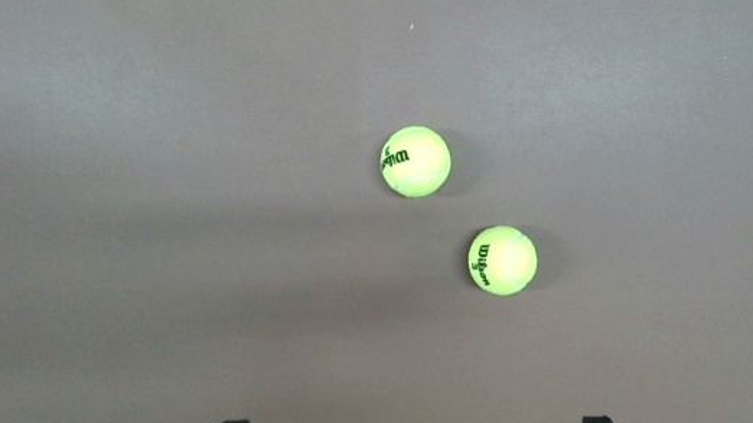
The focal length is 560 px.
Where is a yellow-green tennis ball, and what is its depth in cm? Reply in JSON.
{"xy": [501, 257], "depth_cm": 53.2}
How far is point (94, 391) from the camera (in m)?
0.63
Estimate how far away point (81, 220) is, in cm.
60.0
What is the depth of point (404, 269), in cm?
59.9
